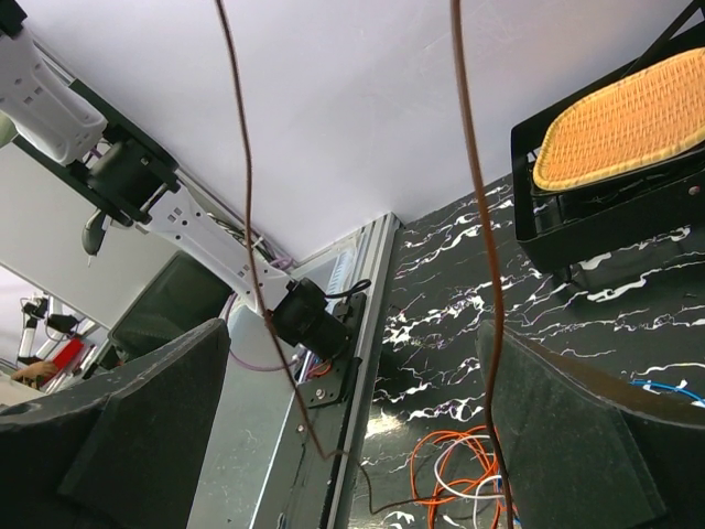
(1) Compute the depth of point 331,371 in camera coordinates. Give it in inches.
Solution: 24.9 in
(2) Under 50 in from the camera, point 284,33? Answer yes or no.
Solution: yes
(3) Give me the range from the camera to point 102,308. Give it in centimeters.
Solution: 202.7 cm
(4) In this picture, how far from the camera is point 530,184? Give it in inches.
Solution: 21.7 in
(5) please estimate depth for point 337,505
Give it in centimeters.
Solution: 47.9 cm
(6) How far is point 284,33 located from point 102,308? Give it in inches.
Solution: 72.2 in
